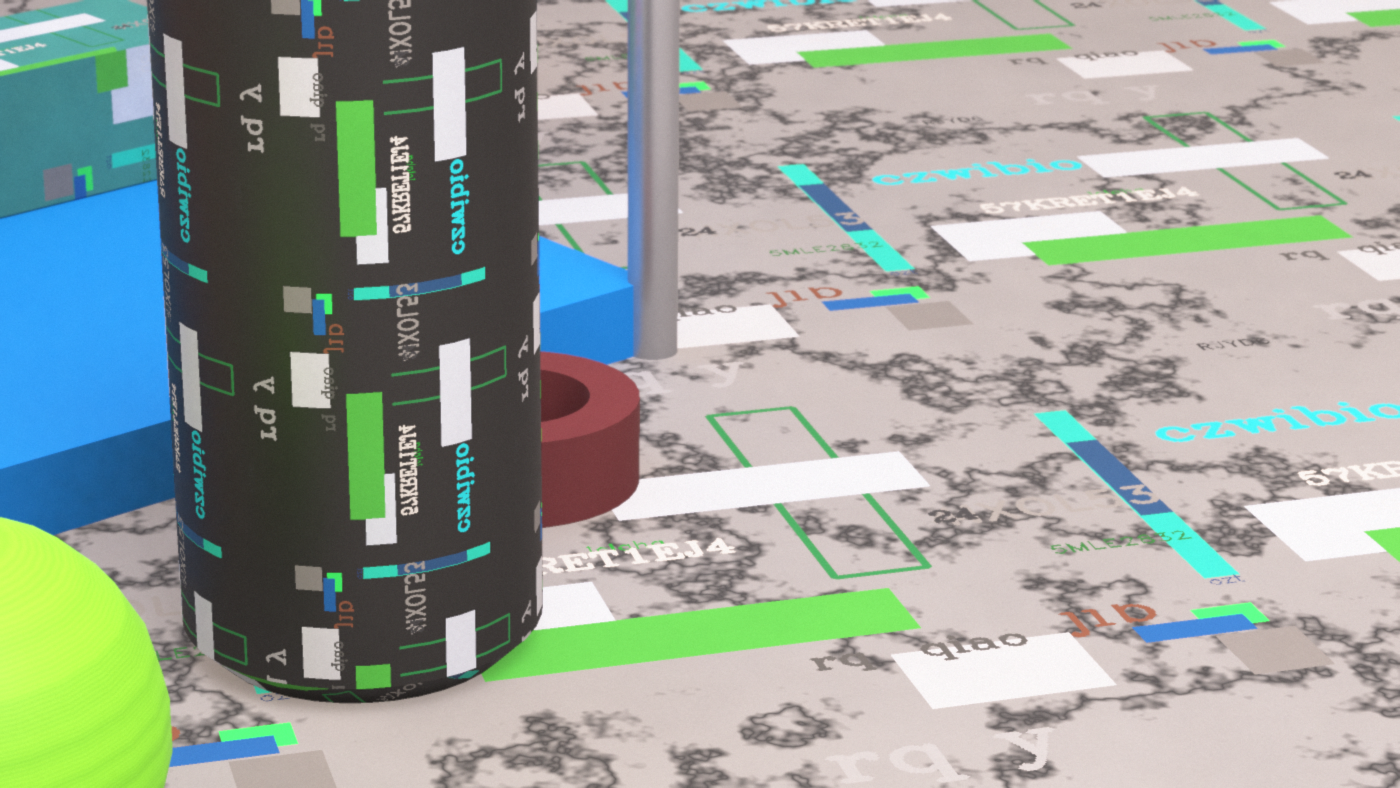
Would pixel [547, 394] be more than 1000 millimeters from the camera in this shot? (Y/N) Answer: N
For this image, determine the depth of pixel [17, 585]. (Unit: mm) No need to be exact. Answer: Roughly 471 millimeters from the viewpoint.
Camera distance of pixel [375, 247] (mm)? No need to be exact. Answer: About 539 millimeters from the camera.
